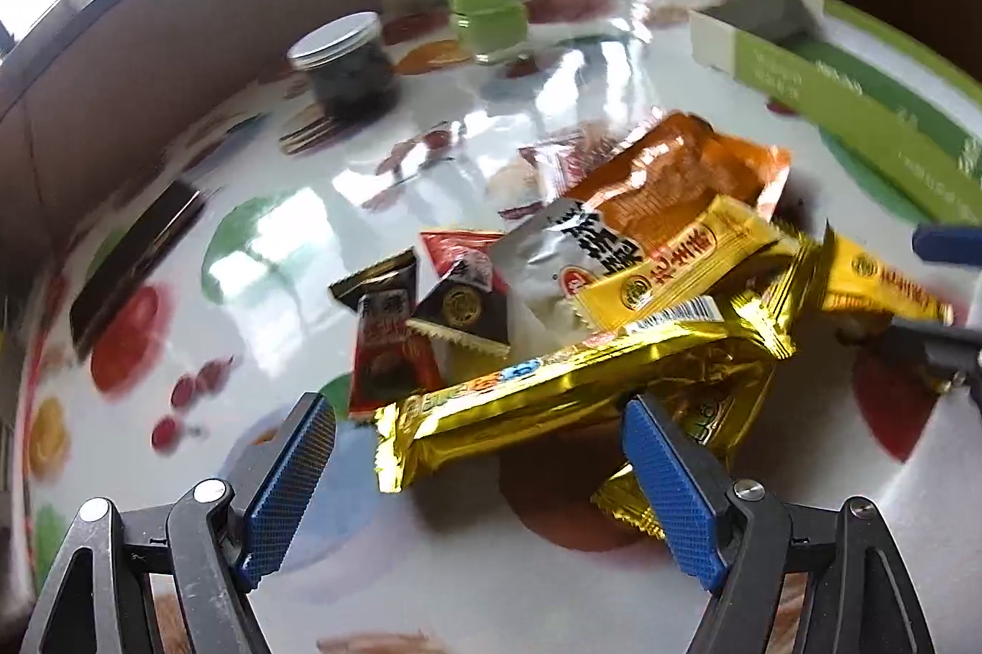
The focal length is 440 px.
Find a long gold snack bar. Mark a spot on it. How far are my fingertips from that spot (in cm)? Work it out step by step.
Where the fingertips would meet: at (472, 399), depth ≈ 13.1 cm
Long gold snack bar: at (706, 338), depth ≈ 10.8 cm
Ahead = object depth - fingertip depth = 10.8 - 13.1 = -2.3 cm
Right of the fingertips ≈ 6.4 cm
Down from the fingertips ≈ -2.0 cm
Straight-line distance = √(ahead² + right² + down²) = √((-2.3)² + 6.4² + (-2.0)²) = 7.1 cm
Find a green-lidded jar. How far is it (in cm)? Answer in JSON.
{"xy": [490, 23], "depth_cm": 27.5}
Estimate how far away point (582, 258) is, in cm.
16.0
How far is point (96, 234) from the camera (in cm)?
35.3
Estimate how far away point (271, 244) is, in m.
0.238
